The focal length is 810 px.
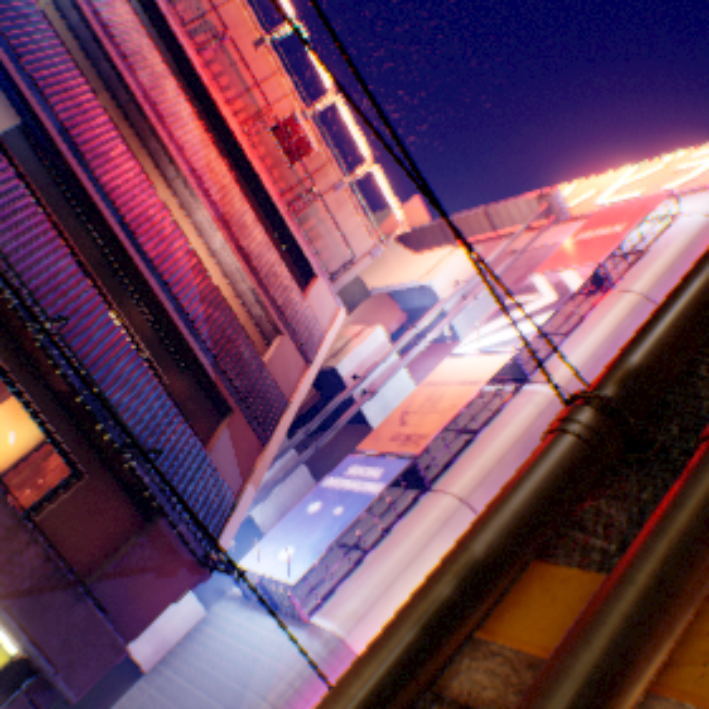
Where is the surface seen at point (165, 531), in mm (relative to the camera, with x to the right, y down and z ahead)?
(-3326, 3065, 13677)

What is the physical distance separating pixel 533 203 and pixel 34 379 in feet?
68.5

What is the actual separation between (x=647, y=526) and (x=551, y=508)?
16.7 inches

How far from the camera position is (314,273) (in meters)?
23.3

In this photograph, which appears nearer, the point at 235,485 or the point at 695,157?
the point at 235,485

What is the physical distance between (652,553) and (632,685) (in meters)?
0.33

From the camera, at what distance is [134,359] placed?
47.2 ft

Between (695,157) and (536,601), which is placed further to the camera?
(695,157)

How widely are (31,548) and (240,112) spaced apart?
1498 cm

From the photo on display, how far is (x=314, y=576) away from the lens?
19237 millimetres

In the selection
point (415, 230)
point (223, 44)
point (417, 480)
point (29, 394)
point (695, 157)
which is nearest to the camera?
point (29, 394)

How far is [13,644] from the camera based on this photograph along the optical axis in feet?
42.1

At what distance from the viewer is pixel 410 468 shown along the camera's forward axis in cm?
2032

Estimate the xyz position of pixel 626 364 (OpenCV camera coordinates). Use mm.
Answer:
(920, 37, 2862)

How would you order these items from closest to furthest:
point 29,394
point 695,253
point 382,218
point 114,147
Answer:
point 29,394
point 114,147
point 695,253
point 382,218

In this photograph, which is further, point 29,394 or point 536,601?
point 29,394

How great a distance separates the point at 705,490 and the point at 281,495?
20.2 metres

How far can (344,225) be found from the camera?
82.8ft

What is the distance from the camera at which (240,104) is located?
2322 centimetres

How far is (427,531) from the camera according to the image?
61.7 ft

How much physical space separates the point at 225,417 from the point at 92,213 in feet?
16.3

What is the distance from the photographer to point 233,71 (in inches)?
910

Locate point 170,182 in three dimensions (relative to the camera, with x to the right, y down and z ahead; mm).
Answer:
(-4597, -4207, 19654)
